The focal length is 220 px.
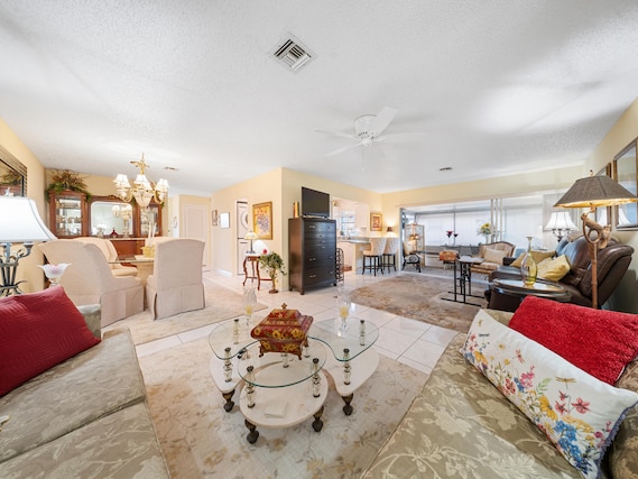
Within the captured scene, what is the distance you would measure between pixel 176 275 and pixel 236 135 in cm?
207

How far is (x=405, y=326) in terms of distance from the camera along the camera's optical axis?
2.62 meters

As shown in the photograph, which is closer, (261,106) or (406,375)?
(406,375)

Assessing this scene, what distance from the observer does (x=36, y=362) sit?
3.83 ft

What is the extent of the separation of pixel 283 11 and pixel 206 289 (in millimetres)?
4567

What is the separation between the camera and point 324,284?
15.0 feet

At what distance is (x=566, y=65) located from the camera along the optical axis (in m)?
1.59

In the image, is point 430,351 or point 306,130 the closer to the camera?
point 430,351

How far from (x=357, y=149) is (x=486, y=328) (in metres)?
3.00

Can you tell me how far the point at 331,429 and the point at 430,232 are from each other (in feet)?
27.0

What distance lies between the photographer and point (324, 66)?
1731mm

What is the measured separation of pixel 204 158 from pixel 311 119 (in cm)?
227

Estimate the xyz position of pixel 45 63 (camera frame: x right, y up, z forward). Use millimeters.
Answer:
(-2049, 1333, 1811)

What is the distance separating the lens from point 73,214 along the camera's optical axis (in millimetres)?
4799

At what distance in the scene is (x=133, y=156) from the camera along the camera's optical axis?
387 centimetres

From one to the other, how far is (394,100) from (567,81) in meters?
1.45

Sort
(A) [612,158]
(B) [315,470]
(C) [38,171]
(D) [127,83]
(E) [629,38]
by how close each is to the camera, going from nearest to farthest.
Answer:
1. (B) [315,470]
2. (E) [629,38]
3. (D) [127,83]
4. (A) [612,158]
5. (C) [38,171]

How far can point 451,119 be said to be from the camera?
2.45m

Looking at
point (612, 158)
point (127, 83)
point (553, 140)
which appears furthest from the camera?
point (553, 140)

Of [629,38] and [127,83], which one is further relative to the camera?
[127,83]

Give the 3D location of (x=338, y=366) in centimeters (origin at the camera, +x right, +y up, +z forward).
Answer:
(17, -99, 171)

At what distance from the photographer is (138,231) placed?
538 cm

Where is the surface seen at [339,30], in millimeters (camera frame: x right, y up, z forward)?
(145, 1359, 1428)
